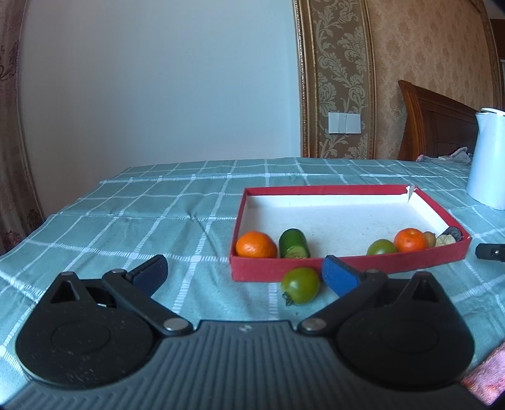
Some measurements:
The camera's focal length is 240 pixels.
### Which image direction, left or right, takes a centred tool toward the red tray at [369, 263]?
right

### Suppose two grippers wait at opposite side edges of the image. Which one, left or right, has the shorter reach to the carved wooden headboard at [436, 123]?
right

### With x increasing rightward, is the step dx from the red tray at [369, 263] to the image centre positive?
no

